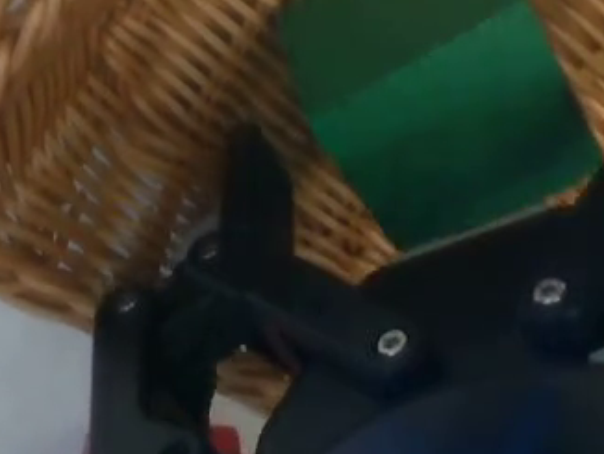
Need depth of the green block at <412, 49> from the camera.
21.9 centimetres
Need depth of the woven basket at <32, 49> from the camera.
21.5 centimetres
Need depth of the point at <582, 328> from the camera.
13.4 centimetres
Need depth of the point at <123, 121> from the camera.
27.9 centimetres
